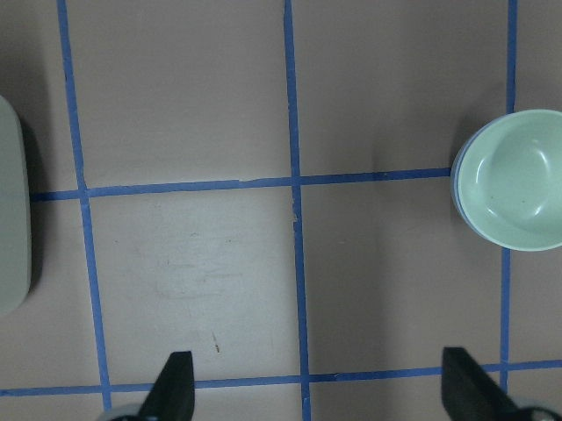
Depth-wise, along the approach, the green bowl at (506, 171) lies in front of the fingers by 0.299 metres.
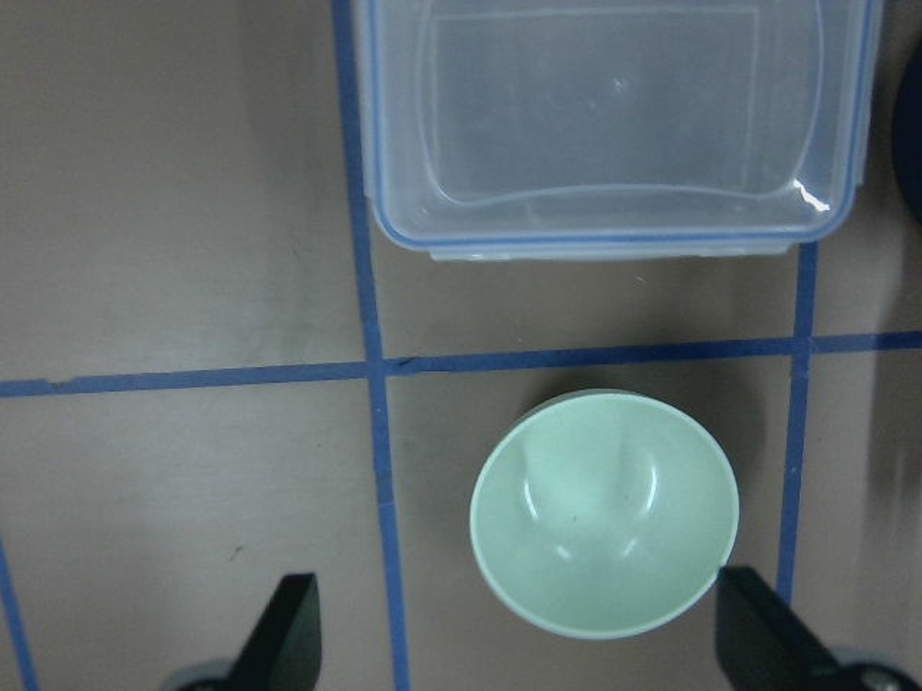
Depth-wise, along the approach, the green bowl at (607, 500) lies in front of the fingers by 0.230 metres.
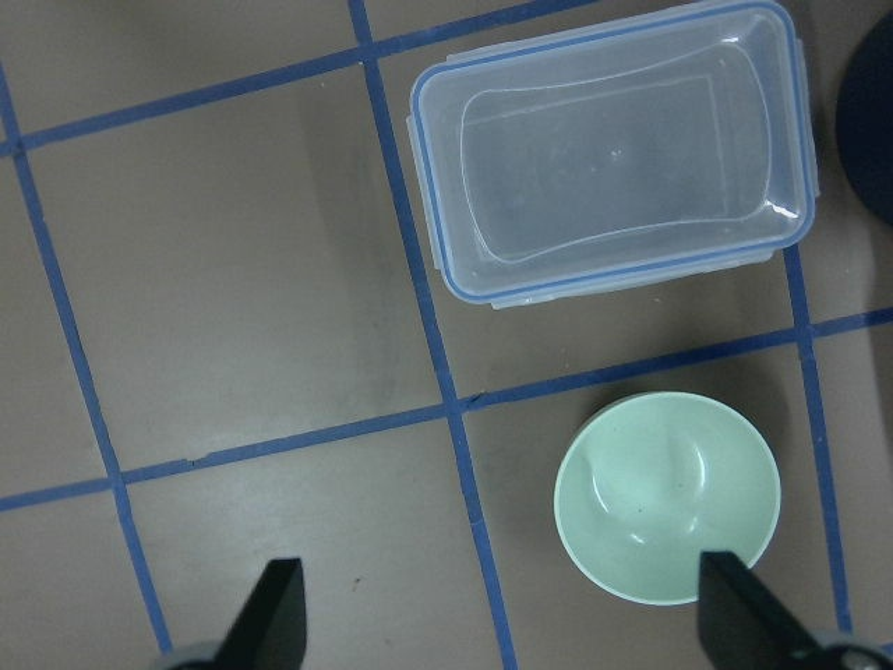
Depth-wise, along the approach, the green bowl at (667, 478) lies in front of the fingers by 0.278 metres.
